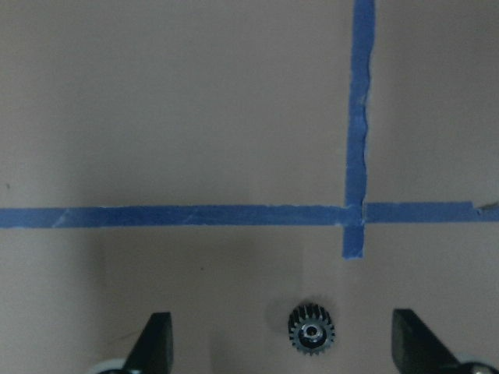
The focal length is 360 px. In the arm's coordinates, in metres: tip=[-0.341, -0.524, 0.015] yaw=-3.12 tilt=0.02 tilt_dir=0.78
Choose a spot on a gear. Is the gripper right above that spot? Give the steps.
Gear: at (312, 330)
Spot straight below the gripper: (277, 300)
Error right in the picture ≈ 0.016 m
Error up in the picture ≈ -0.013 m
Picture right, in the arm's axes = (cos(yaw), sin(yaw)) = (cos(-3.12), sin(-3.12)) = (-1.000, -0.022)
Picture up, in the arm's axes = (-sin(yaw), cos(yaw)) = (0.022, -1.000)
Move = error right · picture right + error up · picture up = 0.016 · (-1.000, -0.022) + (-0.013) · (0.022, -1.000) = (-0.016, 0.013) m
Goal = tip + move = (-0.341, -0.524) + (-0.016, 0.013) = (-0.357, -0.511) m
Length of the move = √((-0.016)² + 0.013²) = 0.021 m
Lined up (within 0.02 m)? 0.021 ≥ 0.02, so no
